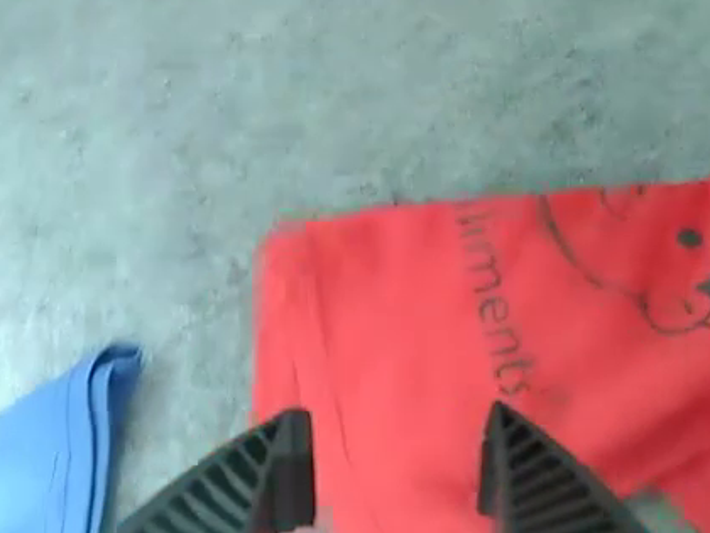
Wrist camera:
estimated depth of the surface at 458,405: 287 millimeters.
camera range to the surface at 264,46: 352 millimeters.
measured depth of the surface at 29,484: 311 millimeters.
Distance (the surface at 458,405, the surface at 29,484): 179 millimeters.
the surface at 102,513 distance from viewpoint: 306 millimeters.
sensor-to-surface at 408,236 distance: 313 millimeters.
